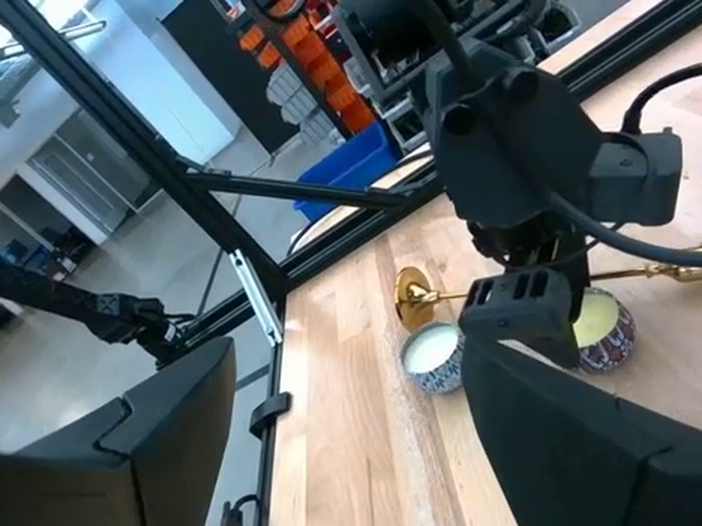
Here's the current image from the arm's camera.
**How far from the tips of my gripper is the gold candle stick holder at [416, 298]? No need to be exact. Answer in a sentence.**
It measures 37 centimetres.

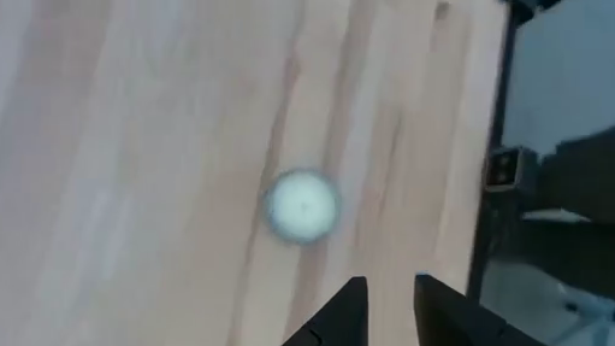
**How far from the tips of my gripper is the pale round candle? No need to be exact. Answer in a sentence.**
It measures 23 centimetres.

